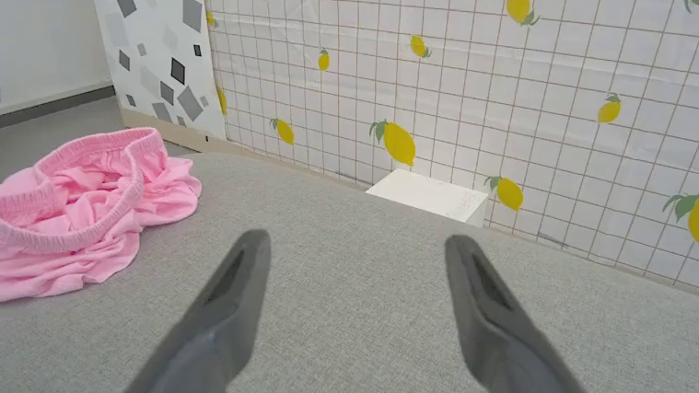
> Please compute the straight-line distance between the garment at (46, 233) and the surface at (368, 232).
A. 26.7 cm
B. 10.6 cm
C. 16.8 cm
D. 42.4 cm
A
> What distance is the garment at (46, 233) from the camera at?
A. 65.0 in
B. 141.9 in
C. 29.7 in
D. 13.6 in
D
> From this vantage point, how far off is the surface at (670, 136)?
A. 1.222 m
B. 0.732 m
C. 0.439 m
B
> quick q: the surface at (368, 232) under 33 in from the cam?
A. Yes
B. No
A
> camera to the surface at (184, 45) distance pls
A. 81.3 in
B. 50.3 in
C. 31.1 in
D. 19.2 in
B
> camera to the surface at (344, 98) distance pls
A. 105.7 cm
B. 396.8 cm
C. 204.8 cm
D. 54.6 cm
A
